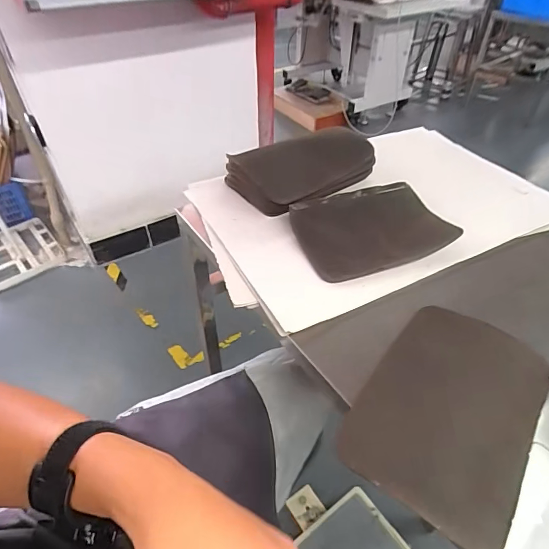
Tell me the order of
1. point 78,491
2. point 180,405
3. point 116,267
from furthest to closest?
point 116,267, point 180,405, point 78,491

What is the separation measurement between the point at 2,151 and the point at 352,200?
1650 millimetres

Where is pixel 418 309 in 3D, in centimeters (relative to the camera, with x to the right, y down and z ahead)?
(17.9, 4.4, 49.0)

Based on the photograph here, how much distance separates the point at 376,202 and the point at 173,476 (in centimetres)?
49.0

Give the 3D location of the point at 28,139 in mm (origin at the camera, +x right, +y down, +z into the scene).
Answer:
(-1167, -640, 1873)

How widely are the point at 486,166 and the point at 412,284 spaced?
360 mm

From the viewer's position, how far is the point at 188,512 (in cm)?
21.9

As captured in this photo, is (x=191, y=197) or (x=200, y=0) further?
(x=200, y=0)

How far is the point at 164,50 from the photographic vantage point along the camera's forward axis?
136.6 cm

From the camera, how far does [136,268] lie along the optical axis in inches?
61.45

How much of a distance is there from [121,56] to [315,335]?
1.323 metres

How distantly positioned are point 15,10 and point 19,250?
0.924 metres

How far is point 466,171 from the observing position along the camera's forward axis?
73.5 cm

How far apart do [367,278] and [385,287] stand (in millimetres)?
26

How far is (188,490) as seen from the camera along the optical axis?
0.771ft

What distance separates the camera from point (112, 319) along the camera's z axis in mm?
1487

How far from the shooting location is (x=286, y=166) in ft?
2.091

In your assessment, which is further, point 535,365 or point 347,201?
point 347,201

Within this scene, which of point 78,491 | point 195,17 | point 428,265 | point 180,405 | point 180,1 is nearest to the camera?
point 78,491

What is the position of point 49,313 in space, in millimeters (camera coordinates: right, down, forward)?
(-883, 153, 1545)

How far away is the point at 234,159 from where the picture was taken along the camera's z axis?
2.077ft

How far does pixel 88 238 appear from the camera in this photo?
1.560 m

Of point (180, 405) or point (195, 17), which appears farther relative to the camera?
point (195, 17)
